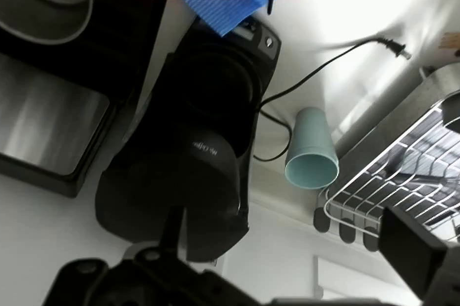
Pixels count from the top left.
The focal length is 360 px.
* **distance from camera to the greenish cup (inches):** 25.0
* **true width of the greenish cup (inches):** 3.0
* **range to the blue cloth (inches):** 21.1
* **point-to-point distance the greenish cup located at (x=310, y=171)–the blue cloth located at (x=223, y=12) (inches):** 11.7
